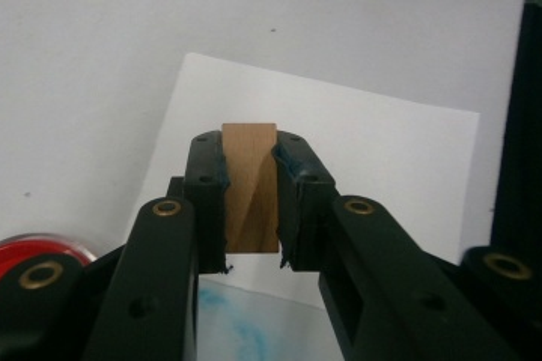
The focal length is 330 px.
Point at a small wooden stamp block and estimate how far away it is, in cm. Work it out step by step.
Location: (252, 184)
Opposite edges: (249, 124), (249, 251)
Size in the image = 251 − 124 = 127 px
Real size ≈ 3.9 cm
Distance from the camera = focal length × real size / size in the image = 330 × 3.9 / 127 = 10.1 cm
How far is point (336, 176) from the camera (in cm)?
15.1
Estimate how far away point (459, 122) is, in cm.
15.4
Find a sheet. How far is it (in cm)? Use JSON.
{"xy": [363, 167], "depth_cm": 15.1}
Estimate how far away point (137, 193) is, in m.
0.155
